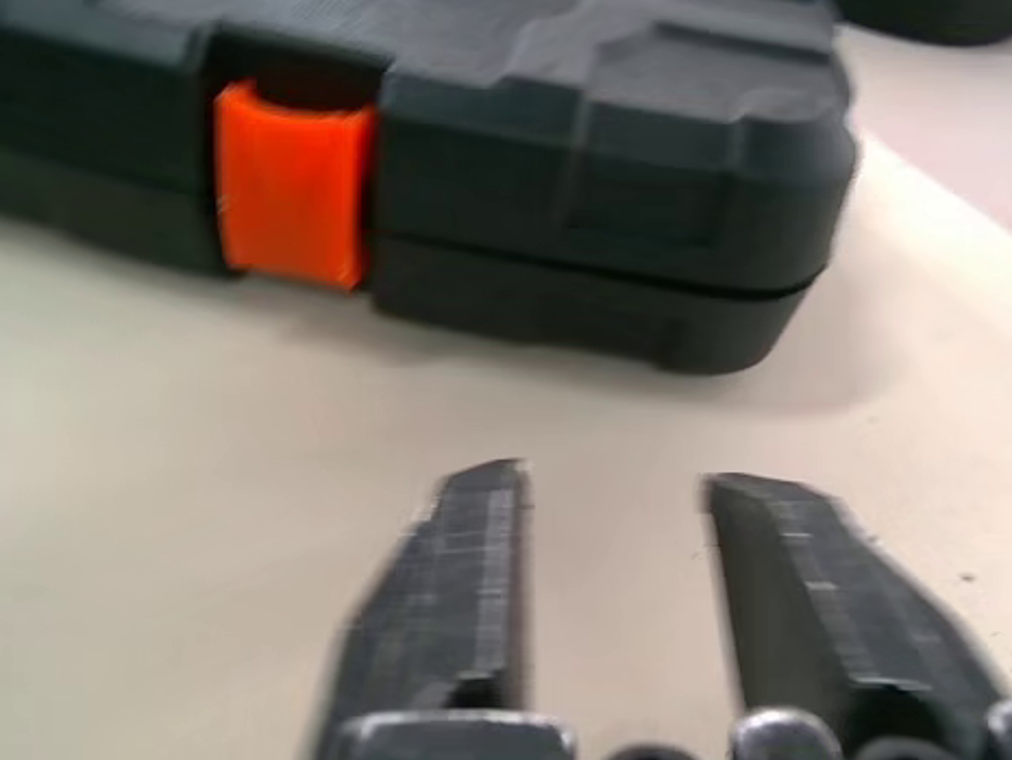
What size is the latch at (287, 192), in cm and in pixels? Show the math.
Physical size ≈ 3.5 cm
Edges: (281, 275), (294, 110)
Apparent size = √((294 - 281)² + (275 - 110)²) = 166 px
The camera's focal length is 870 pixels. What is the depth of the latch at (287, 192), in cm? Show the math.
Distance = focal length × physical size / apparent size = 870 × 3.5 / 166 = 18.3 cm
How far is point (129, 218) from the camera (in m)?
0.188
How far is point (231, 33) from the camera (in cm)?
16.6
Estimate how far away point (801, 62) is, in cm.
20.1
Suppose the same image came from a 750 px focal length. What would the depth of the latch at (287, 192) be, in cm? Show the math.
Distance = focal length × physical size / apparent size = 750 × 3.5 / 166 = 15.8 cm
